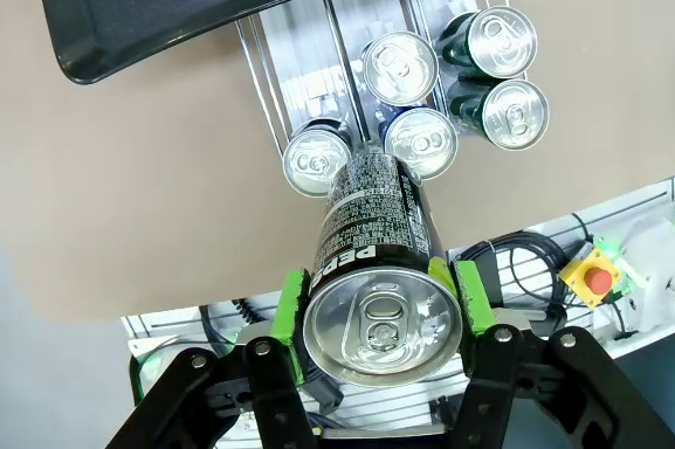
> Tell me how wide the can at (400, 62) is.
about 5 cm
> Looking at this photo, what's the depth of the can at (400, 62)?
about 28 cm
